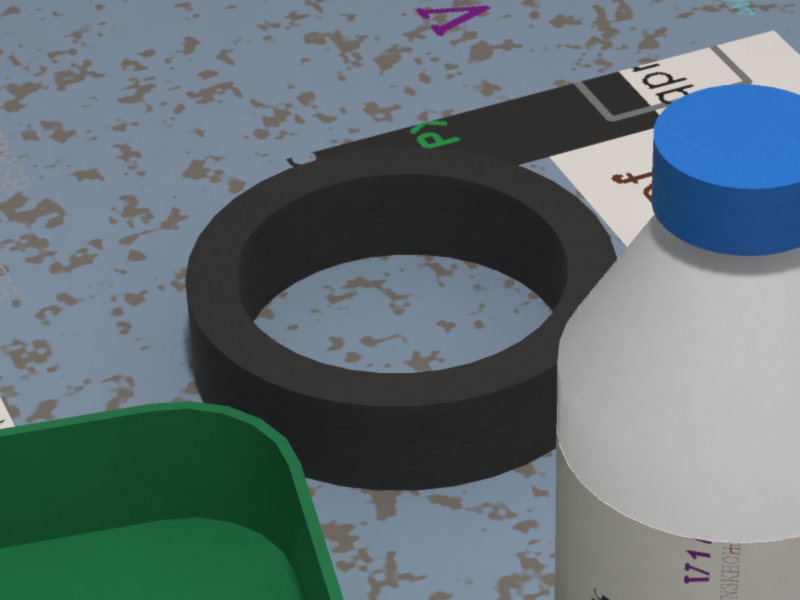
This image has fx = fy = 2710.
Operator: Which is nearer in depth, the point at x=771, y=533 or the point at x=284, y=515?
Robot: the point at x=771, y=533
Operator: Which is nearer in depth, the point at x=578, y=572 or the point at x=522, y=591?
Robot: the point at x=578, y=572
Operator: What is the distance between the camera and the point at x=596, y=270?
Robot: 61.7cm
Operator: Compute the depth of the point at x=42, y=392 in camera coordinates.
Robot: 62.5cm
